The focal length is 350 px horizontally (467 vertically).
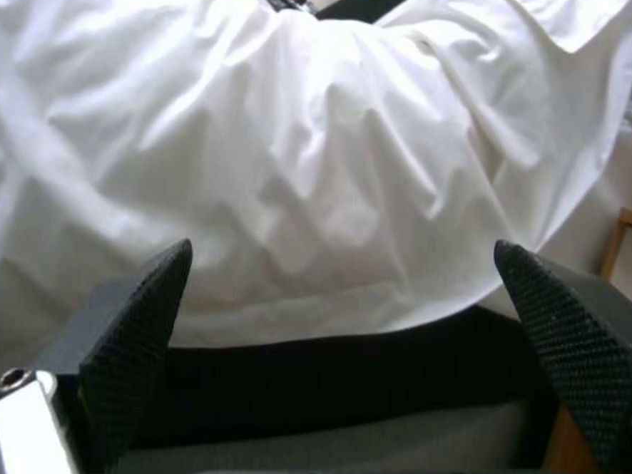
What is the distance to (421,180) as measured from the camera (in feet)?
1.049

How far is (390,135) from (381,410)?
0.897 feet

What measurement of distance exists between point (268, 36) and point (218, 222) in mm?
127

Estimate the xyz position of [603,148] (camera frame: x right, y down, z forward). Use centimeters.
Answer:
(26.0, -6.0, 31.2)

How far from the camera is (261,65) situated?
288 millimetres

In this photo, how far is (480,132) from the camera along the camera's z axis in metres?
0.328

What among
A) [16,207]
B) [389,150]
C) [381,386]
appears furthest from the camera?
[381,386]

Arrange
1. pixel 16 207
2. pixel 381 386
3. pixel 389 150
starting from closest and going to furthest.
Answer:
pixel 16 207, pixel 389 150, pixel 381 386

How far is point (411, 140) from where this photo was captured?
31.8cm

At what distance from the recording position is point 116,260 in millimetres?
263

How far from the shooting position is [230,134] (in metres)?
0.275

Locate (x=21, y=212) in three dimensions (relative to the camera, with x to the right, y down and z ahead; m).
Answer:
(-0.207, -0.013, 0.241)

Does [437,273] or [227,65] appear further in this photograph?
[437,273]

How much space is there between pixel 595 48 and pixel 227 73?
32.4 cm

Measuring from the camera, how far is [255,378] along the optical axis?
36.2 centimetres

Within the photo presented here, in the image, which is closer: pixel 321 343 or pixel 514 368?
pixel 321 343

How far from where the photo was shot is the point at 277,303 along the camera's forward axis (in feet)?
1.074

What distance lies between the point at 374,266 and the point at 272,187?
0.114 metres

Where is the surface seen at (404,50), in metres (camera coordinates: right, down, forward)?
(0.087, -0.136, 0.337)

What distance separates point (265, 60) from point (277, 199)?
8.9 centimetres

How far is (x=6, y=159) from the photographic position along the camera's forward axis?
0.236 meters

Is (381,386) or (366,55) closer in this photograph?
(366,55)

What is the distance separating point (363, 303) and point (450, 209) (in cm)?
10.7
